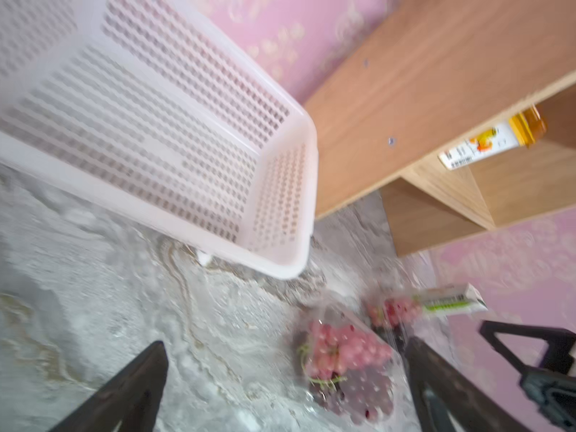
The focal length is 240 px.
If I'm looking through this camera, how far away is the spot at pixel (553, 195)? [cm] Estimated at 44.0 cm.
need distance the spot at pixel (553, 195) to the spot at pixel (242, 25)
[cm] Close to 61.5 cm.
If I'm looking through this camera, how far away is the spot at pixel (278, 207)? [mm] About 339 mm from the camera.
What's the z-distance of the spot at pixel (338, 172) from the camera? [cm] Its depth is about 33.5 cm.
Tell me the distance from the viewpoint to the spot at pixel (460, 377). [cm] It's about 7.2 cm away.
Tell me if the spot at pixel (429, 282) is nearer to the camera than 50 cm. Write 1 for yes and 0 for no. 0
